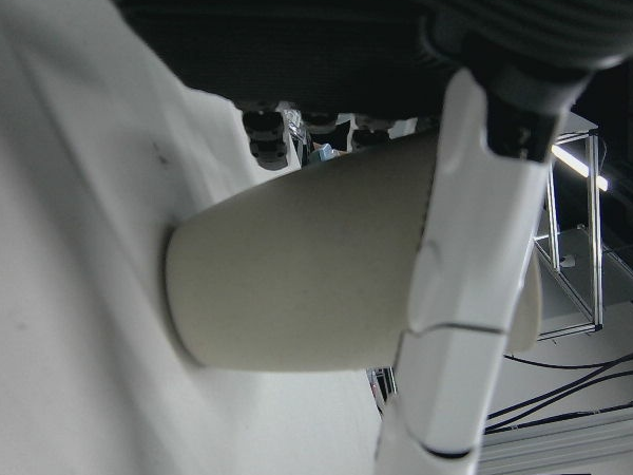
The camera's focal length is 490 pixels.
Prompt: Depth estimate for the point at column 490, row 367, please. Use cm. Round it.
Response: 8 cm

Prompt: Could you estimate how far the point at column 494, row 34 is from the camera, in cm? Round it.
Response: 6 cm

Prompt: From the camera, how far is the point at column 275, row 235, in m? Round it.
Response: 0.13 m

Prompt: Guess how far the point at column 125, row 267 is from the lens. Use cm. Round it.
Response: 14 cm

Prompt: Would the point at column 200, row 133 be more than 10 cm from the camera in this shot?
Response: Yes

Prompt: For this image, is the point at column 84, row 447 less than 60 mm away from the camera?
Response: No

